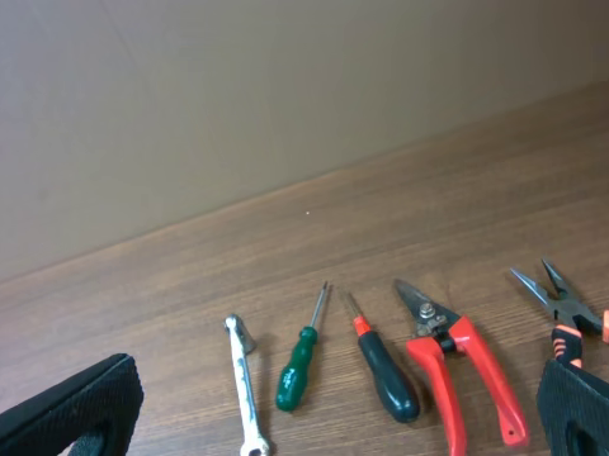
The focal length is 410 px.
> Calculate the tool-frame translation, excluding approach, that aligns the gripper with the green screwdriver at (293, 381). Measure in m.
Left by 0.034 m, then down by 0.157 m
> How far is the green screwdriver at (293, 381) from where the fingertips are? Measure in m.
0.222 m
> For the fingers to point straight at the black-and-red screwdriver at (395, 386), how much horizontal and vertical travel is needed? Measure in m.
Right by 0.036 m, then down by 0.135 m
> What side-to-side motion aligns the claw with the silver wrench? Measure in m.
Left by 0.084 m
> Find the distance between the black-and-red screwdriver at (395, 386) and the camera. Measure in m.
0.267 m
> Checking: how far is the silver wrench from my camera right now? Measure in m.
0.354 m
